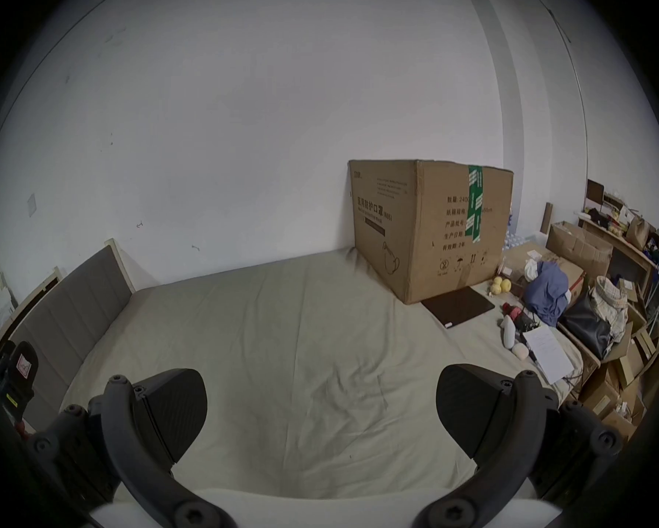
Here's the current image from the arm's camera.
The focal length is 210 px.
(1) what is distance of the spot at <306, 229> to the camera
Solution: about 114.9 centimetres
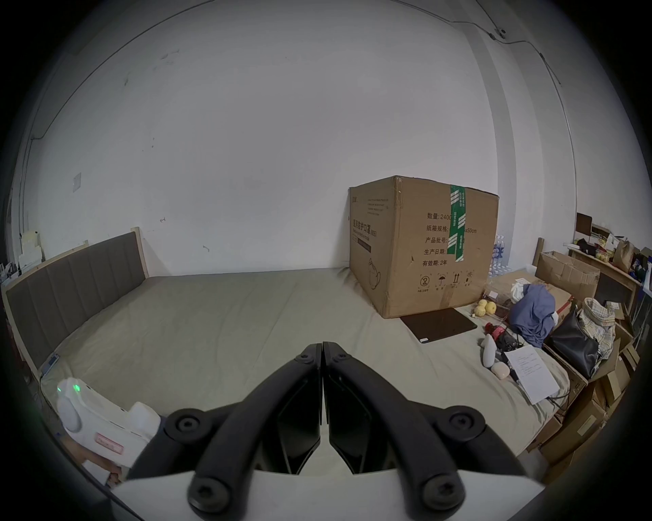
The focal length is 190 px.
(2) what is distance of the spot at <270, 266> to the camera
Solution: about 117.5 centimetres
